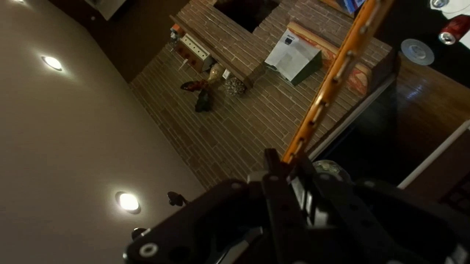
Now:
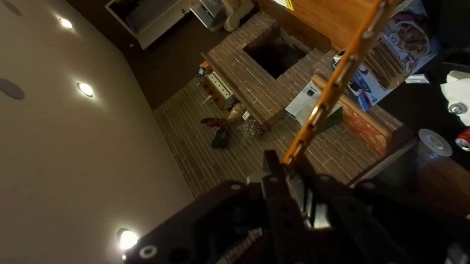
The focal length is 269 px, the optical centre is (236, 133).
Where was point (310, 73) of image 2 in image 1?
[285, 21]
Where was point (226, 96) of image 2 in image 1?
[203, 57]
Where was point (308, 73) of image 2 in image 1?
[284, 22]
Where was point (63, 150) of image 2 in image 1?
[42, 121]
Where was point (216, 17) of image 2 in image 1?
out of view
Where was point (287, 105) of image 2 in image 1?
[266, 57]
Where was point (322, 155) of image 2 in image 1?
[306, 102]
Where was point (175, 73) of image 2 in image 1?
[146, 41]
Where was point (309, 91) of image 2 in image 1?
[286, 40]
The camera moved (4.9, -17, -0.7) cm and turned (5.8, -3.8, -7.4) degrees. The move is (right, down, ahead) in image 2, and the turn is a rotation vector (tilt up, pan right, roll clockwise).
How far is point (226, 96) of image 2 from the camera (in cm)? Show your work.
Same point in image 1: (203, 57)
Lens distortion: small
Without the rotation = (203, 57) rotated by (-5.8, 3.8, 7.4) degrees = (230, 84)
Parallax in y = 84 - 96 = -12 px
Pixels from centre = 84 - 133 = -49 px
Depth = (focal length · move down - pixels from centre · move ahead) / parallax = (269 · (-17) - (-49) · (-0.7)) / (-12) = (-4573 - 34.3) / (-12) = -4607.3 / (-12) = 383.9 cm
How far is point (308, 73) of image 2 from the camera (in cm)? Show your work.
Same point in image 1: (284, 22)
Lens distortion: small
Without the rotation = (284, 22) rotated by (-5.8, 3.8, 7.4) degrees = (313, 59)
Parallax in y = 59 - 73 = -14 px
Pixels from centre = 59 - 133 = -74 px
Depth = (focal length · move down - pixels from centre · move ahead) / parallax = (269 · (-17) - (-74) · (-0.7)) / (-14) = (-4573 - 51.8) / (-14) = -4624.8 / (-14) = 330.3 cm
